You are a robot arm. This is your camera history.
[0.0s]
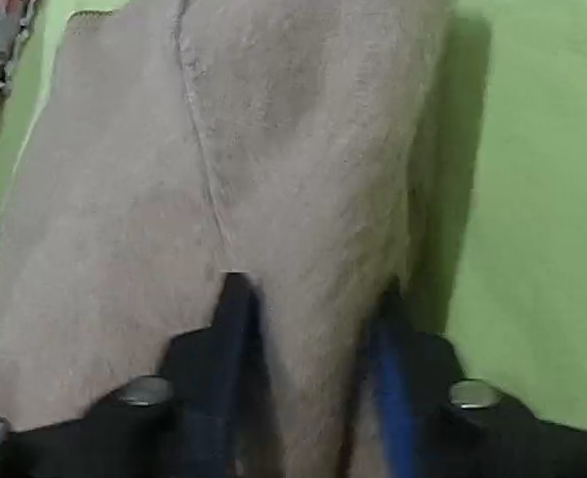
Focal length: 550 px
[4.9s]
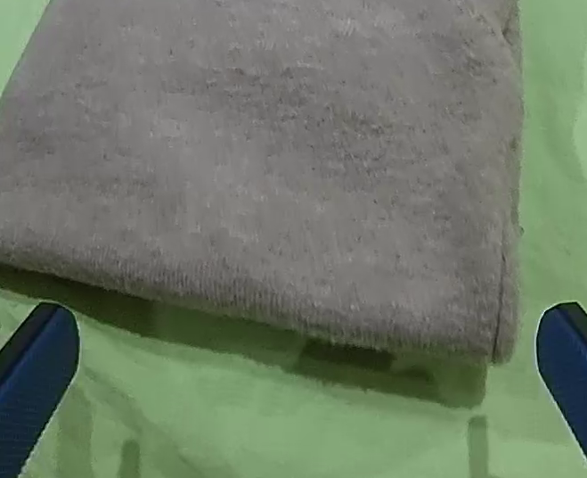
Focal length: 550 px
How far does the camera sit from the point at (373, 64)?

174 millimeters

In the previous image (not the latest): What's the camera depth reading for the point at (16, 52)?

515 millimeters

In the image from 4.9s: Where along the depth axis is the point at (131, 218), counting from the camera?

184 millimeters

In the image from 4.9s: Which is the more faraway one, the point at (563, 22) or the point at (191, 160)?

The point at (563, 22)

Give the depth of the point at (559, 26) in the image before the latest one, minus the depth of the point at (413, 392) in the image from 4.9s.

-34 millimeters

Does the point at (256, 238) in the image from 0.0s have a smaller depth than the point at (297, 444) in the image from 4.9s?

Yes

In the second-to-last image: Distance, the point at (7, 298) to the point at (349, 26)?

167 millimeters

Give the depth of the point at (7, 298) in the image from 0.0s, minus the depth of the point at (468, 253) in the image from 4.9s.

55 millimeters

